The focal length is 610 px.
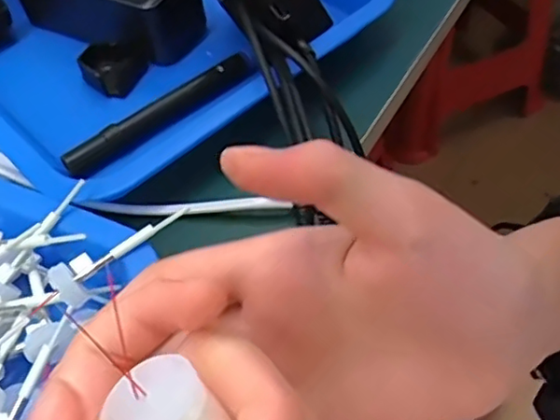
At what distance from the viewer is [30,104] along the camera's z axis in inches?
16.68

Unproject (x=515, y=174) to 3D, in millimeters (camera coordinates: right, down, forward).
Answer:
(522, -80, 1342)

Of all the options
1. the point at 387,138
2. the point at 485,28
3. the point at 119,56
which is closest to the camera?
the point at 119,56

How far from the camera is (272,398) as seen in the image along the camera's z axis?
0.129 metres

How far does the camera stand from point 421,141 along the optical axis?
127.8 centimetres

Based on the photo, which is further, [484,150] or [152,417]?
[484,150]

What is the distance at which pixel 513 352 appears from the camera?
18.9 cm

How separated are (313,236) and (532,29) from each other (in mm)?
1249

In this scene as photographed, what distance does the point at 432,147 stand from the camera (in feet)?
4.234

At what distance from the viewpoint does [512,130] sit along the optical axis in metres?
1.363

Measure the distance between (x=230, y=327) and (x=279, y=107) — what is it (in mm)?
155

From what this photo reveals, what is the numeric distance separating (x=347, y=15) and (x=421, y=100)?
86.1 centimetres

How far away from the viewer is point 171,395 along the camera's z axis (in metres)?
0.127

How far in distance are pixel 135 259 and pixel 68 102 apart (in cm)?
19.5

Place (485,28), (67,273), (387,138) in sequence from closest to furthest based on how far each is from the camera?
1. (67,273)
2. (387,138)
3. (485,28)

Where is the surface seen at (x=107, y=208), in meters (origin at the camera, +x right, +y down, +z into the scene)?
(-0.091, -0.001, 0.326)

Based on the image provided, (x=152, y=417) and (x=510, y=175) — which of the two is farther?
(x=510, y=175)

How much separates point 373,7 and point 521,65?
1.016 metres

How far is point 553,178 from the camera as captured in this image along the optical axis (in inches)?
53.49

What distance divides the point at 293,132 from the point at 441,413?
0.162m

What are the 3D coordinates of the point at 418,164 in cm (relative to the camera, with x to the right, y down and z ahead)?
(30.1, -9.8, 131.7)

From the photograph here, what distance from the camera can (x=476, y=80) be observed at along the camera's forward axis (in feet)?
4.140

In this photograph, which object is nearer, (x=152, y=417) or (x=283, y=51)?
(x=152, y=417)
